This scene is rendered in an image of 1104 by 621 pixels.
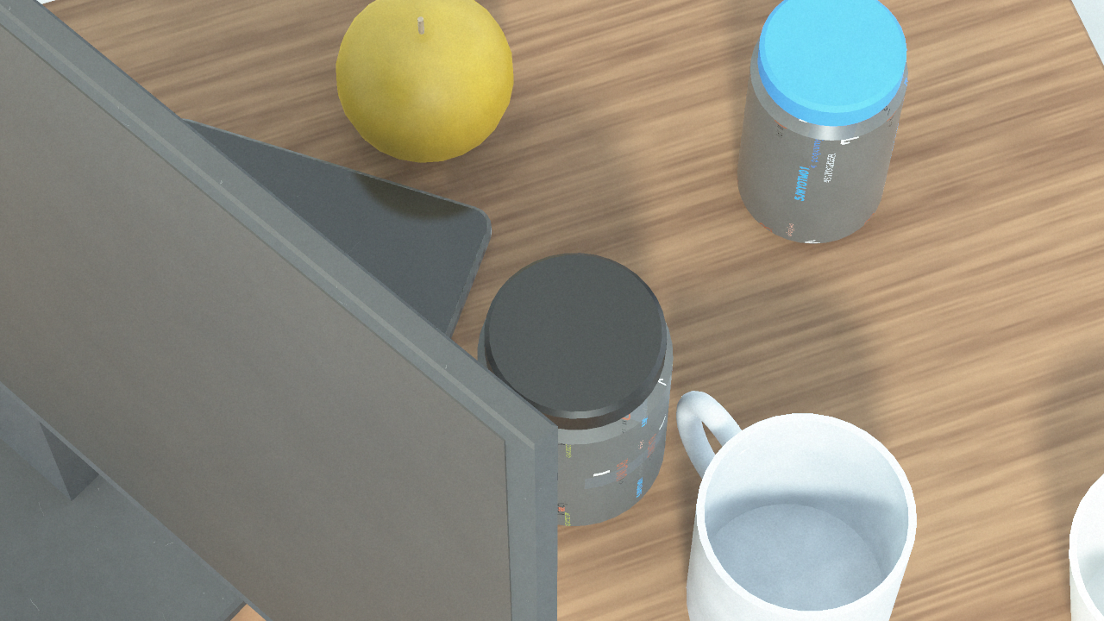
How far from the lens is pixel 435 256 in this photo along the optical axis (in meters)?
1.22

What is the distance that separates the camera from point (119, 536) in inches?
45.88

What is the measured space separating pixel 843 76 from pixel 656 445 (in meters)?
0.17

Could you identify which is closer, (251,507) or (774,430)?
(251,507)

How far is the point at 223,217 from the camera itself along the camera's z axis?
2.239 ft

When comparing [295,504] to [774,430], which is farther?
[774,430]

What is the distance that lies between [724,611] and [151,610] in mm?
235

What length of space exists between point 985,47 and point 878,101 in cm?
16.2

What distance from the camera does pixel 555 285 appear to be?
3.608 ft

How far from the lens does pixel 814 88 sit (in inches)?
44.55

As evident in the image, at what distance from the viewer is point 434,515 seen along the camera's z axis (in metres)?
0.74

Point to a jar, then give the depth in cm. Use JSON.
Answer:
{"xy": [821, 117], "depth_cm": 113.4}

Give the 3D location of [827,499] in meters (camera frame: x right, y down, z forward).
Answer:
(0.113, 0.077, 1.164)

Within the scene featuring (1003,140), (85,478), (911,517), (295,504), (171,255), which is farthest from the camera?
(1003,140)

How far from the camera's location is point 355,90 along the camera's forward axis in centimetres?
120.6

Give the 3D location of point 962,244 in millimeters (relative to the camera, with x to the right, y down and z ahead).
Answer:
(178, -29, 1234)

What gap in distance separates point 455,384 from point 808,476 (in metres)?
0.52

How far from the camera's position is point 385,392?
2.269ft
